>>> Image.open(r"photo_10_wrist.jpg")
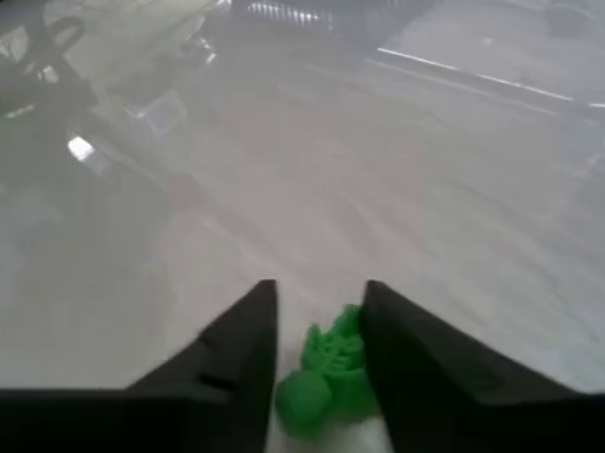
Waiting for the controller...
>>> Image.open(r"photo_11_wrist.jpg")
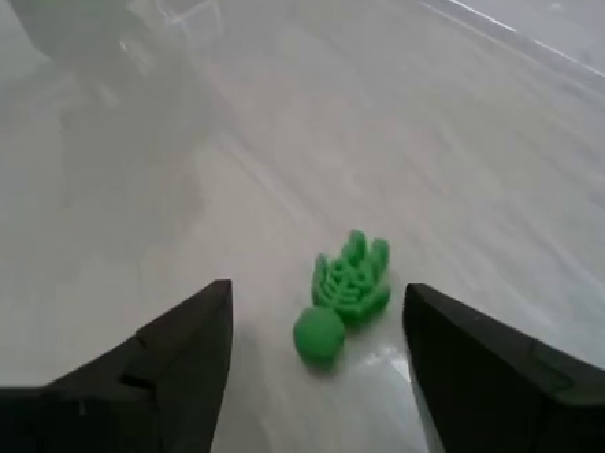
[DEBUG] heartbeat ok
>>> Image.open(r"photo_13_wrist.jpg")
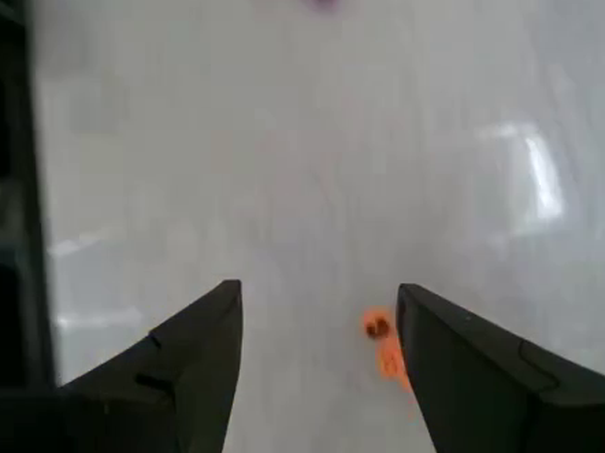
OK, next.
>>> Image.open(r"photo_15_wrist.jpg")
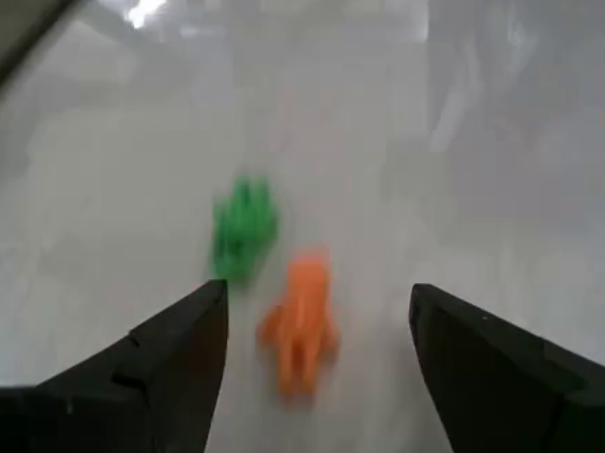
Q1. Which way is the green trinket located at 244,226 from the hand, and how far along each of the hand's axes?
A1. Reaching the green trinket located at 244,226 means the fingers travel 0.021 m left, 0.006 m up and 0.036 m forward.

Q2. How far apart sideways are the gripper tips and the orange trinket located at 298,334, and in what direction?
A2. The lateral offset of the orange trinket located at 298,334 from the gripper fingertips is 0.005 m left.

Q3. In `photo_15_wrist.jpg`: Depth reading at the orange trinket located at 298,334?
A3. The estimated depth of the orange trinket located at 298,334 from the camera is 0.119 m.

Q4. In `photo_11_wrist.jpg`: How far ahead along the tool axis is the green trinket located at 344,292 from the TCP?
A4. The forward distance from the fingertips along the gripper's pointing direction to the green trinket located at 344,292 is 0.007 m.

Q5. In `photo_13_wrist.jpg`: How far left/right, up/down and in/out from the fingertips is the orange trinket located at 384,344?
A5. In gripper coordinates, the offset from the fingertips to the orange trinket located at 384,344 is 0.029 m right, 0.043 m down and 0.043 m forward.

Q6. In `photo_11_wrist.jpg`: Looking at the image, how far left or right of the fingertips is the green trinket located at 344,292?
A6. In the left-right direction, the green trinket located at 344,292 is displaced from the claw by 0.007 m right.

